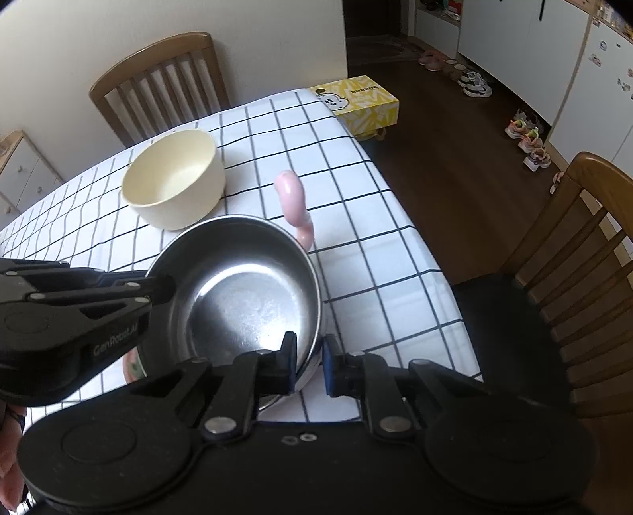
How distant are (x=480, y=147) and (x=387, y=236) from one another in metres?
1.504

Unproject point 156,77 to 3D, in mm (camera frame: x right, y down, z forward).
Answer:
(-546, -631, 778)

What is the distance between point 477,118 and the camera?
1.492 m

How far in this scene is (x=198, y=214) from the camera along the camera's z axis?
0.898ft

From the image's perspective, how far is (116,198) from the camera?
1.082 ft

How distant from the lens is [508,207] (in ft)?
3.806

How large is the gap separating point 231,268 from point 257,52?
981mm

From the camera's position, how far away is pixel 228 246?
0.183 meters

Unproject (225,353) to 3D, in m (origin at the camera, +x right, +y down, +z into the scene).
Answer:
(-0.058, 0.061, 0.176)

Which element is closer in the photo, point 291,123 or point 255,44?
point 291,123

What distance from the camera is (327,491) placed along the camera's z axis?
38 millimetres

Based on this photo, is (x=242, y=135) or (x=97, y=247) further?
(x=242, y=135)

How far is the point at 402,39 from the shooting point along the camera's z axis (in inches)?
83.37

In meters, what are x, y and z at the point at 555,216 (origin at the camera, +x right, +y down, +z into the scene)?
(0.431, -0.080, 0.403)

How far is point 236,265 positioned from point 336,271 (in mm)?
90

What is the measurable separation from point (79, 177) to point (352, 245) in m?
0.477

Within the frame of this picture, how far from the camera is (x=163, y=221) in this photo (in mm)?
261

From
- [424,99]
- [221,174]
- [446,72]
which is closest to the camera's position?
[221,174]

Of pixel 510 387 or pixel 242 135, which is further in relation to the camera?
pixel 510 387

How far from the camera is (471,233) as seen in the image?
1109 millimetres

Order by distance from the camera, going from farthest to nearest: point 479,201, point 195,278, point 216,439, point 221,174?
point 479,201
point 221,174
point 195,278
point 216,439

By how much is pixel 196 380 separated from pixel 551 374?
2.225 feet

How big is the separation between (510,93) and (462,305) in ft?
6.524
